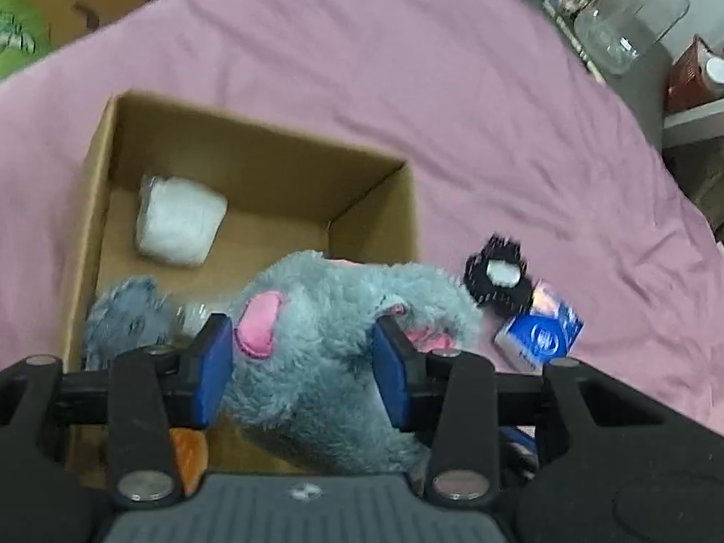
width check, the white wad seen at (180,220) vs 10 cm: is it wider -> No
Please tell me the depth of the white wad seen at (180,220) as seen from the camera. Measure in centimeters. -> 27.3 cm
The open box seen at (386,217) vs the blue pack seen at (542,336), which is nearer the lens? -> The open box
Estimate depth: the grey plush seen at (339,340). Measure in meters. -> 0.149 m
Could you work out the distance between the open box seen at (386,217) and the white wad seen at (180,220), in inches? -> 4.2 in
